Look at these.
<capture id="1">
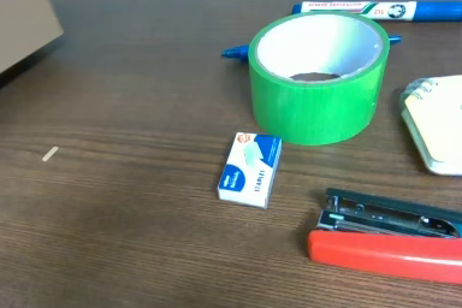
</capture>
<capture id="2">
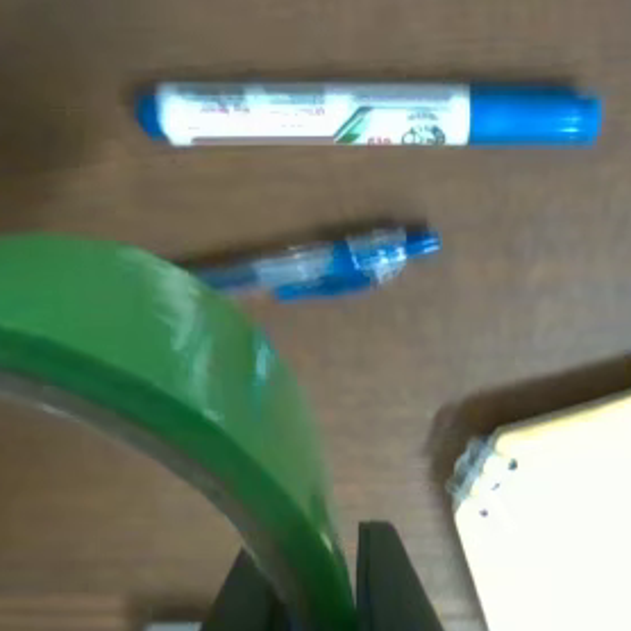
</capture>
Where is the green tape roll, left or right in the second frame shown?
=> left
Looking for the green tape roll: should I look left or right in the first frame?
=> right
